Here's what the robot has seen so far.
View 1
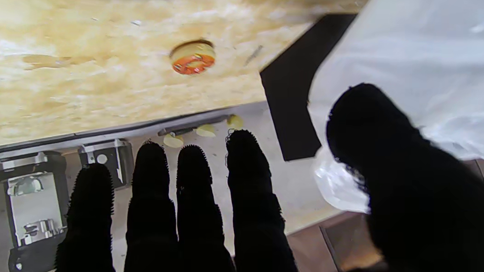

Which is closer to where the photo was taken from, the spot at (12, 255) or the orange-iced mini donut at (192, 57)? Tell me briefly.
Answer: Should be the orange-iced mini donut at (192, 57).
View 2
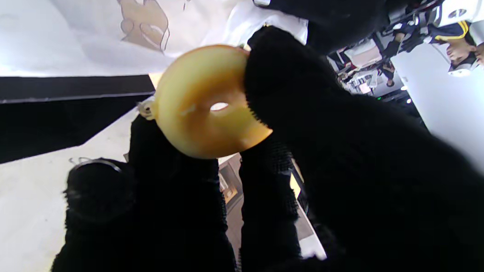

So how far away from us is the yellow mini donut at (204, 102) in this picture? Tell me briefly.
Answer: It's about 3.5 inches away.
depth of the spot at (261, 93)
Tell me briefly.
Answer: About 2.9 inches.
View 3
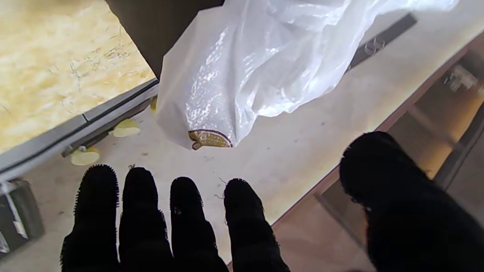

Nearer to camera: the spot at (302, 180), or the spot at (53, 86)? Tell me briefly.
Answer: The spot at (53, 86), by the look of it.
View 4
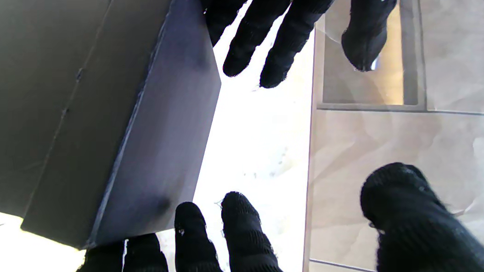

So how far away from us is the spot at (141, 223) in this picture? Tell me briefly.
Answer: Roughly 4.1 inches from the viewpoint.
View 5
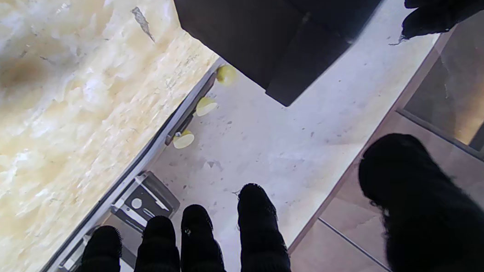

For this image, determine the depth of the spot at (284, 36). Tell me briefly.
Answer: Close to 7.1 inches.
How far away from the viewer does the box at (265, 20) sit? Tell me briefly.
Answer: I'd estimate 7.1 inches.
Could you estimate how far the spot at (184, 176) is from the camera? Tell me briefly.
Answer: About 19.2 inches.
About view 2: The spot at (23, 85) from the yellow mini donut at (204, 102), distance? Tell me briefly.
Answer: Estimated: 5.0 inches.
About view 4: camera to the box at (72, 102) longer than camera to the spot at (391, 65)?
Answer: Nope
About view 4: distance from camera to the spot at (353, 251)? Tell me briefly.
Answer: That's 15.5 inches.
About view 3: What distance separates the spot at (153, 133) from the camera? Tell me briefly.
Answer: Somewhere near 16.1 inches.
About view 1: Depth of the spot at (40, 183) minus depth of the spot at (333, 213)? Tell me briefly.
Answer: Around -7.8 inches, I think.
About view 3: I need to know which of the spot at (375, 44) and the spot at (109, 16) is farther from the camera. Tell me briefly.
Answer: The spot at (375, 44) sits farther back.
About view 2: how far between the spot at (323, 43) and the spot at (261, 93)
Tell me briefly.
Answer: roughly 8.0 inches
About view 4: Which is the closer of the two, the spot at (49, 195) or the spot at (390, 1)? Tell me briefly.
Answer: The closer one is the spot at (49, 195).
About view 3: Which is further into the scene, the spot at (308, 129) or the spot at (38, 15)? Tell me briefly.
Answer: It's the spot at (308, 129).
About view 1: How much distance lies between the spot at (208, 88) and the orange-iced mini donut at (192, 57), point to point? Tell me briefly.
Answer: It's about 6.7 inches.
